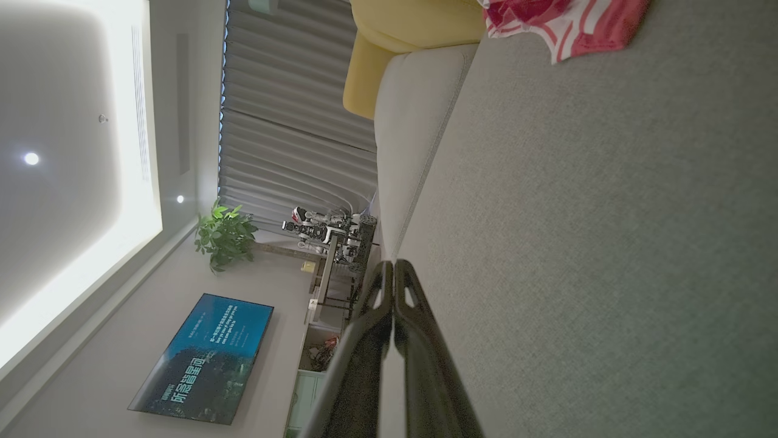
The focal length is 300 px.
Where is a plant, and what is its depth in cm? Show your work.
Pixel: (225, 229)
Edge pixels: (221, 271), (229, 211)
Apparent size = √((229 - 221)² + (271 - 211)²) = 61 px
True size ≈ 78.8 cm
Distance from the camera = focal length · true size / apparent size = 300 · 78.8 / 61 = 387.5 cm
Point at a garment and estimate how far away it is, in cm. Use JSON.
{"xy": [585, 26], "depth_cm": 18.3}
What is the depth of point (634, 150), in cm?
15.4
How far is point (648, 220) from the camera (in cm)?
14.3
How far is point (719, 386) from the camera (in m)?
0.112
